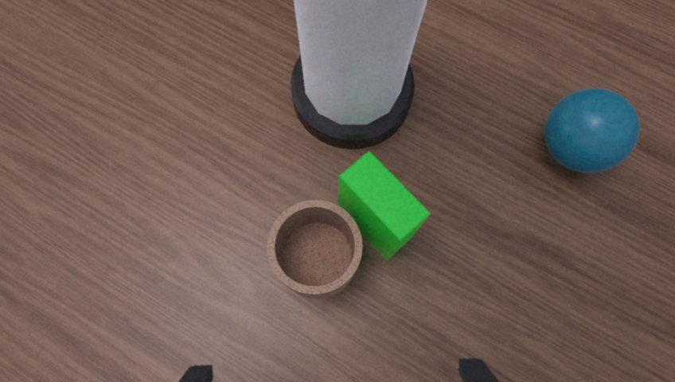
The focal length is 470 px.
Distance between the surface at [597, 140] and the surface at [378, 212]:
151 mm
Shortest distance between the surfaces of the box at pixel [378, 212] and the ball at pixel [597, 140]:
110 mm
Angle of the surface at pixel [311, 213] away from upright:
1°
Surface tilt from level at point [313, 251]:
0°
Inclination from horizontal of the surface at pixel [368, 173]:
0°
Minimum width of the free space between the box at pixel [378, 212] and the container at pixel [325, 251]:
5 mm
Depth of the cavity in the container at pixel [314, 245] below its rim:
39 mm
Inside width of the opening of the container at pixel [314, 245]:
47 mm
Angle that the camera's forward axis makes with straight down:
17°
